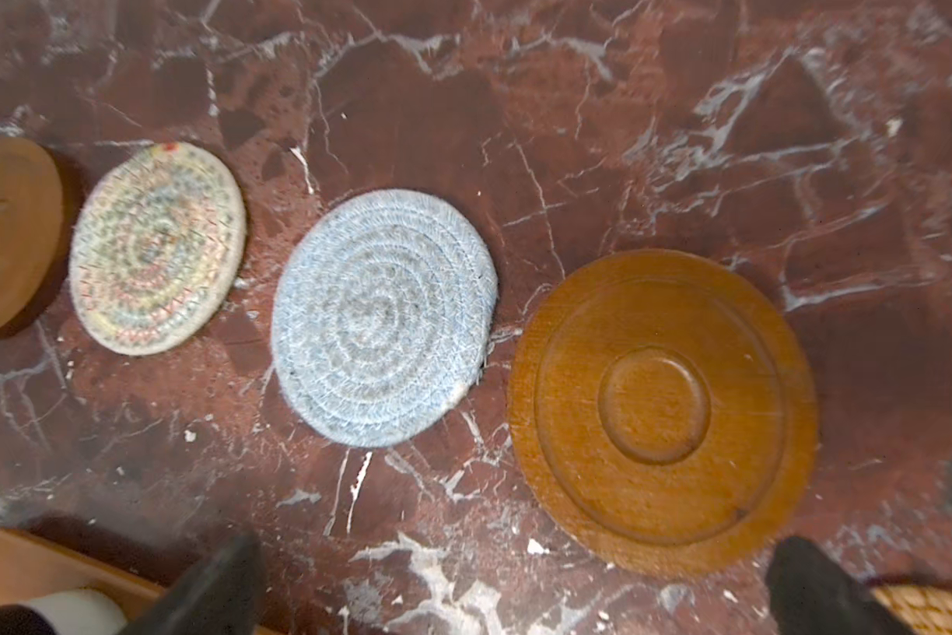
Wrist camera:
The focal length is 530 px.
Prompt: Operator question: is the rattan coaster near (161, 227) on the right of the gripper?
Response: no

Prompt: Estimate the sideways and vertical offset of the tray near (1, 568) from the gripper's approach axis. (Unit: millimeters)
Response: left by 248 mm; down by 157 mm

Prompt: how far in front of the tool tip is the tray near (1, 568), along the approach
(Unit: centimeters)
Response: about 10.9 cm

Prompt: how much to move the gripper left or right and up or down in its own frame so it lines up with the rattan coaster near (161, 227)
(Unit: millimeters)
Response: left by 176 mm; down by 22 mm

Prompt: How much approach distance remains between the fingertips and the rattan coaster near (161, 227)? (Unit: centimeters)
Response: about 19.1 cm

